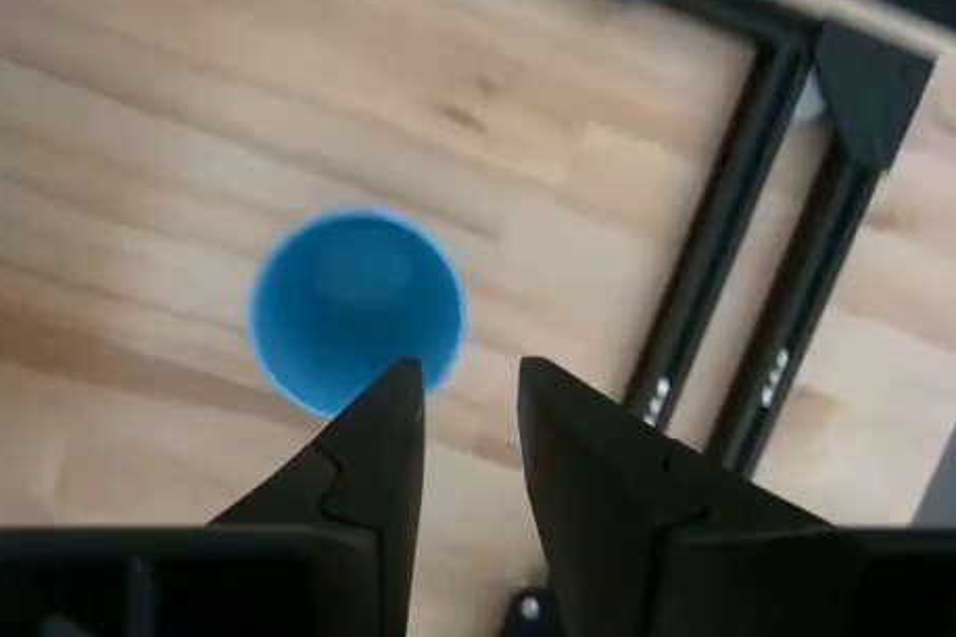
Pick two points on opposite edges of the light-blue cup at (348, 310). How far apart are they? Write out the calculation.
True span ≈ 8.1 cm
Edges: (250, 335), (460, 282)
Span in pixels = √((460 − 250)² + (335 − 282)²) = 217 px
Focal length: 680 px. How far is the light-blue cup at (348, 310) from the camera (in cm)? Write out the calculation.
Distance from the camera = focal length × true span / span in pixels = 680 × 8.1 / 217 = 25.4 cm
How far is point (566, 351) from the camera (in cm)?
36.2
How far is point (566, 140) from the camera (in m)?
0.347
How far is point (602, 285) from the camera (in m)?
0.358
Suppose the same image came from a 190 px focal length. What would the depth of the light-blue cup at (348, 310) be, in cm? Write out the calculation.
Distance from the camera = focal length × true span / span in pixels = 190 × 8.1 / 217 = 7.1 cm
